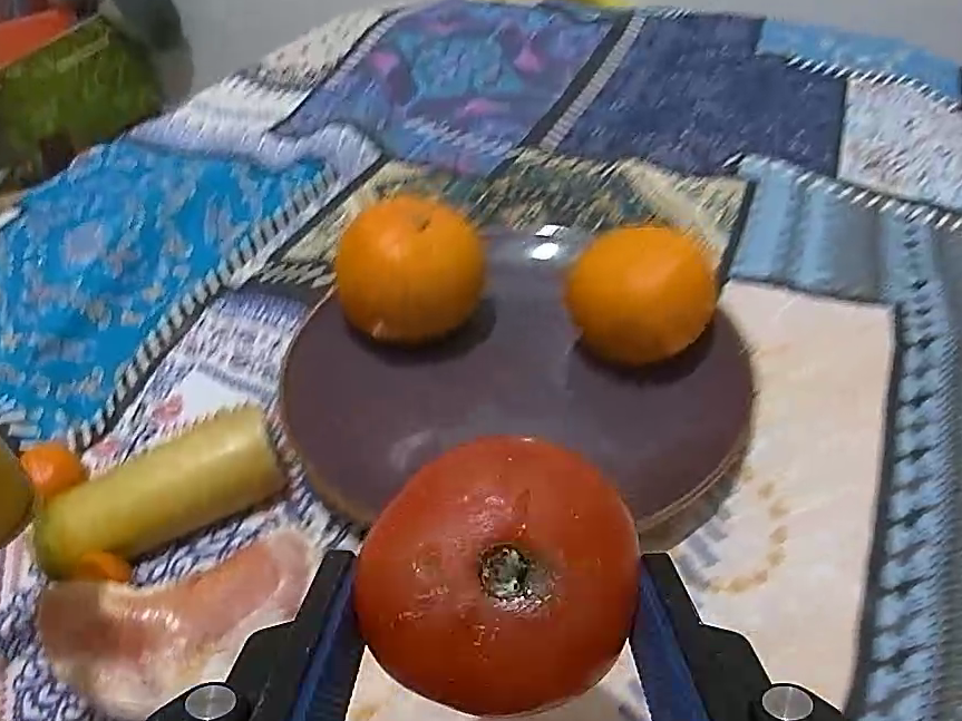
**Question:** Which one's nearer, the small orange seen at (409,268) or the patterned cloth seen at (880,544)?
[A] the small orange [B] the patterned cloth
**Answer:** [B]

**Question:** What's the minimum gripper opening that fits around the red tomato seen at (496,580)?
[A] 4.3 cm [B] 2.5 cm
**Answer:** [A]

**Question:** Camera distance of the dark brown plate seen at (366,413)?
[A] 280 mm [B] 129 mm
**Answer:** [A]

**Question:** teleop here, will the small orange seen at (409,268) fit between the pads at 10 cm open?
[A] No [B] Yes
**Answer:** [B]

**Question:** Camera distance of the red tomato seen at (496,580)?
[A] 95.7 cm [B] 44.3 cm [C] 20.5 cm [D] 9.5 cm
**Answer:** [D]

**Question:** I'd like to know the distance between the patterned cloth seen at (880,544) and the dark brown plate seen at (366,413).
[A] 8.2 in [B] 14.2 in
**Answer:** [A]

